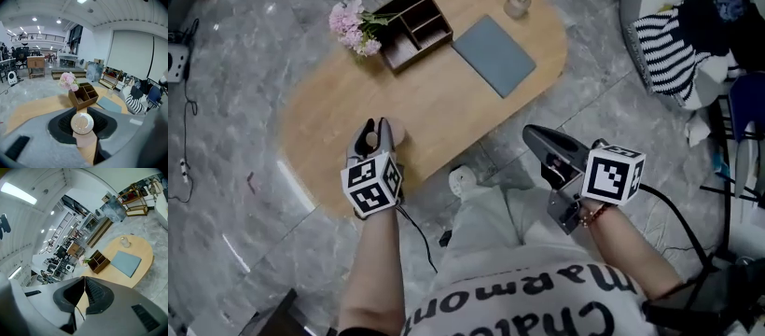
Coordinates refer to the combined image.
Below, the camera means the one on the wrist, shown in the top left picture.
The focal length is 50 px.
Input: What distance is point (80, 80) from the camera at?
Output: 1.93 m
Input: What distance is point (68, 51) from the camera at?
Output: 2.75 m
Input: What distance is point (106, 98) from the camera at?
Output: 0.47 m
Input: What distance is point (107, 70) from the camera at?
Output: 2.17 m
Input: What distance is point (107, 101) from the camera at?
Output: 0.42 m
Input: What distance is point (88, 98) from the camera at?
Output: 0.34 m
